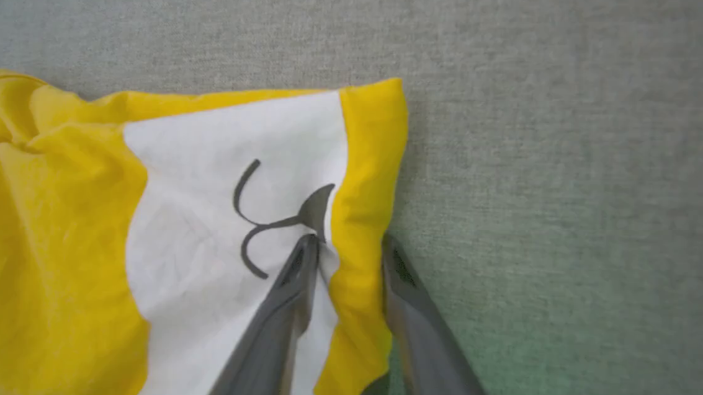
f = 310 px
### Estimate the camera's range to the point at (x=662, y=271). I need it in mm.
78

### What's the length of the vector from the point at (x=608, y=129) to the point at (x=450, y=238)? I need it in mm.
52

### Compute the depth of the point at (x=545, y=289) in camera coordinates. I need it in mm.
85

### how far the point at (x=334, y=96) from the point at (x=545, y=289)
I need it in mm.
80

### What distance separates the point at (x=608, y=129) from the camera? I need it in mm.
82

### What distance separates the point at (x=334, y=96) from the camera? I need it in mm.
82

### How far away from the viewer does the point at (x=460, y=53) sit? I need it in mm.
93

